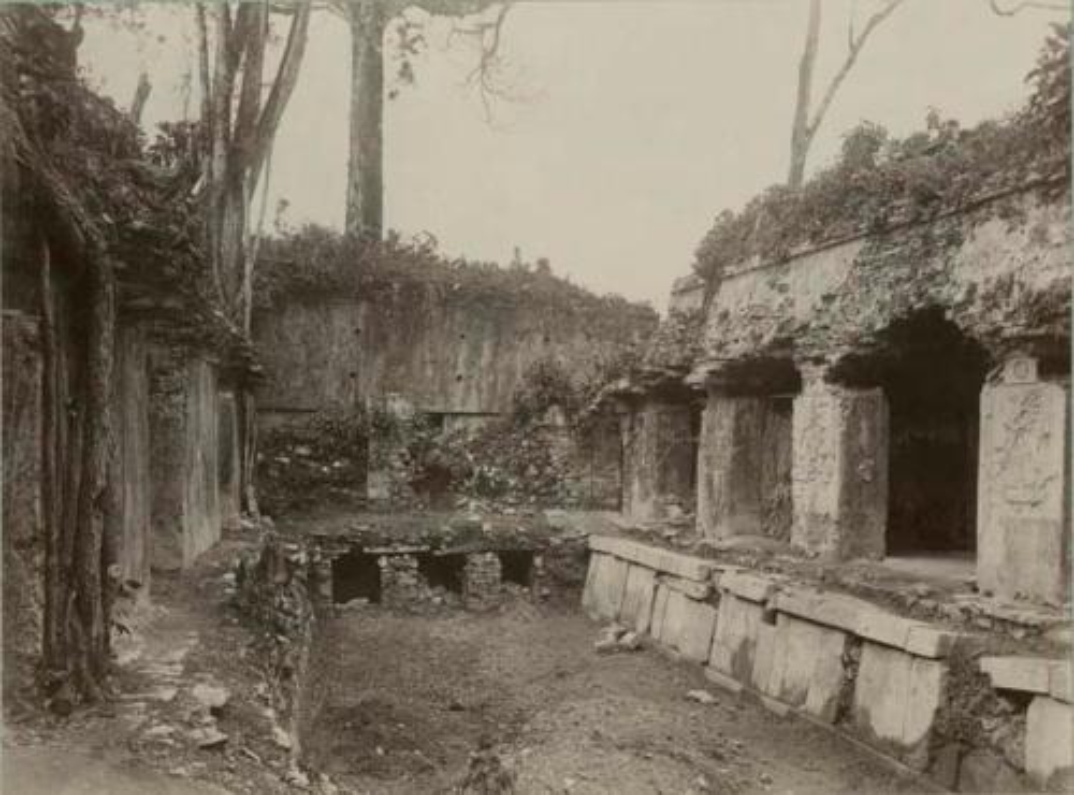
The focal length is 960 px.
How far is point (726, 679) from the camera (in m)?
8.773
